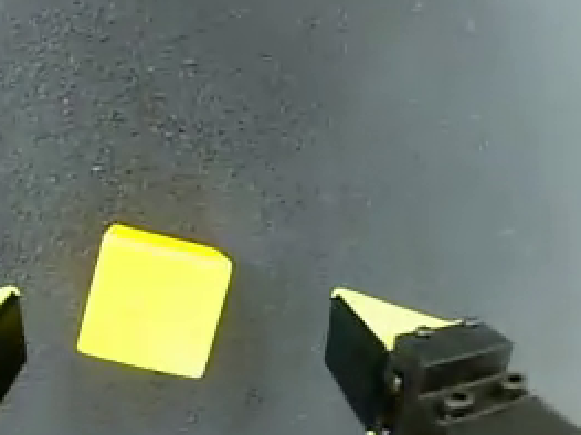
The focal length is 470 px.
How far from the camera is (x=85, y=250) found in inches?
5.03

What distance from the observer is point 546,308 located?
187 millimetres

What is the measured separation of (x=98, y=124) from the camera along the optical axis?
0.127 metres

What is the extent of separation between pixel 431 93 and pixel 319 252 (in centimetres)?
7.0

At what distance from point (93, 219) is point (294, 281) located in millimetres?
65

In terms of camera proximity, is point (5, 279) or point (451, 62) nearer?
point (5, 279)

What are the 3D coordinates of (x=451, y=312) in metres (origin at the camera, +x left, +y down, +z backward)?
(-0.062, 0.038, -0.169)

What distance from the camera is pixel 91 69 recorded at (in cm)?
12.5

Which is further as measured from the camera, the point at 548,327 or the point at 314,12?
the point at 548,327

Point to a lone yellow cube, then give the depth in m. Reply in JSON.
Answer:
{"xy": [153, 301], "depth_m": 0.107}

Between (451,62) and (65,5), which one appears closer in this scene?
(65,5)

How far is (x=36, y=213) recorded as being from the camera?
0.122 metres

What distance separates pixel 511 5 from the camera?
17.5 cm

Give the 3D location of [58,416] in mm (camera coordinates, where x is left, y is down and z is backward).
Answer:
(69, 68, -127)

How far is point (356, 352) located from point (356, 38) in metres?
0.101

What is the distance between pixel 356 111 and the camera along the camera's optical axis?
15.2cm

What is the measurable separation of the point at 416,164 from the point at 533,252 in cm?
7.4

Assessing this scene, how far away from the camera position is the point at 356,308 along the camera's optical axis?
4.45 inches
